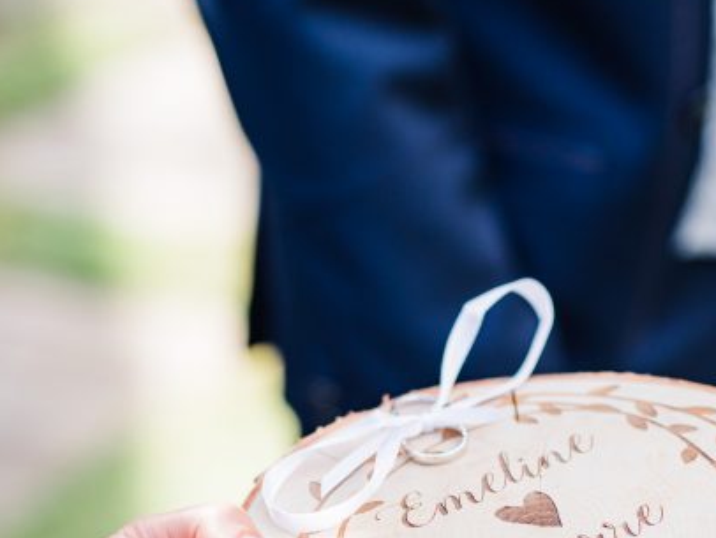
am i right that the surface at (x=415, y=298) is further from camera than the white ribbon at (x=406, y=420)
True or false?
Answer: True
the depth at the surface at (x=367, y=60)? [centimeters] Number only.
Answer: 95.0
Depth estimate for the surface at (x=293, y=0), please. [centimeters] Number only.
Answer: 94.6
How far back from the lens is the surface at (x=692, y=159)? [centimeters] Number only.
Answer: 102.9
